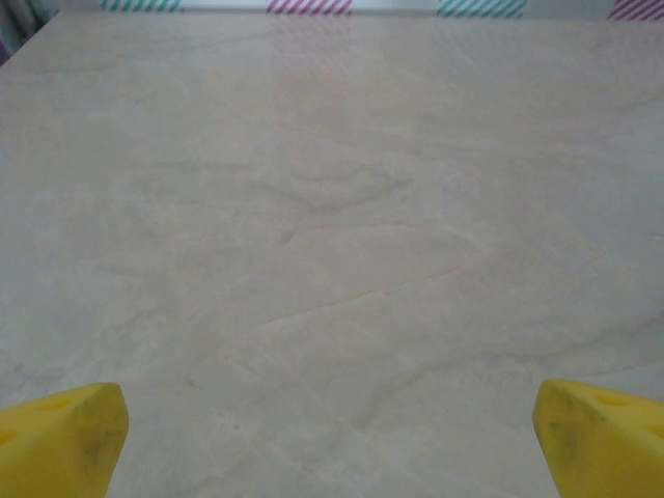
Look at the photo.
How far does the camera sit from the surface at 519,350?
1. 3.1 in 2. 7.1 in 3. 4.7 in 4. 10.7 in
2.
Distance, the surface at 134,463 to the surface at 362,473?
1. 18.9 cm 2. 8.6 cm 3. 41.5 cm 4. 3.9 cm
2.
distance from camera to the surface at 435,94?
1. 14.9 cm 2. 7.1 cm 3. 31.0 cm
3.
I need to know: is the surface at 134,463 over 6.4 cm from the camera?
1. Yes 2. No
1.
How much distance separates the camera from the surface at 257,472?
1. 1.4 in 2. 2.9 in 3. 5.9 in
3.
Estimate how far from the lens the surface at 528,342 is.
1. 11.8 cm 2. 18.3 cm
2.
